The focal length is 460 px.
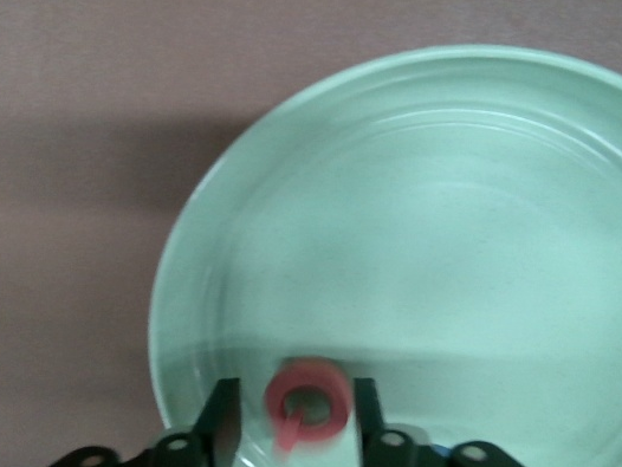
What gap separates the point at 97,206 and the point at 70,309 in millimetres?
44

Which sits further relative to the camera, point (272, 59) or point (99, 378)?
point (99, 378)

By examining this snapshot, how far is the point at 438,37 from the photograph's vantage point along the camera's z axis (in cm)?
14.5

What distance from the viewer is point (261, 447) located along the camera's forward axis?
0.176 meters

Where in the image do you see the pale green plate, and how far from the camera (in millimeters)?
[477,246], 156 millimeters

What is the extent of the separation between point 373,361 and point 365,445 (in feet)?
0.172

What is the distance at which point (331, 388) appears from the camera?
0.165 m

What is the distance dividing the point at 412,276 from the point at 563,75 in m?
0.078

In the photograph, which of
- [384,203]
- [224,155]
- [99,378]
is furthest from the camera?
[99,378]

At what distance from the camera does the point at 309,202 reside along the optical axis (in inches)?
6.21

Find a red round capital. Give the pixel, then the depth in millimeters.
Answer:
(305, 404), 172 millimeters

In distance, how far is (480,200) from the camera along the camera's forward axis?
152mm

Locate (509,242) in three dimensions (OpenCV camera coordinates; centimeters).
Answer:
(6.8, 0.3, 15.5)

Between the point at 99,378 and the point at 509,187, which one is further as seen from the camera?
the point at 99,378

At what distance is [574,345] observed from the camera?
6.32 inches

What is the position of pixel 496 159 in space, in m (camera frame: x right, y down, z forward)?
(0.061, -0.024, 0.148)

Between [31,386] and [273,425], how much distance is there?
0.339ft

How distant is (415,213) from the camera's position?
156mm

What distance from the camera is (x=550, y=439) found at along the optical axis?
17.0 centimetres
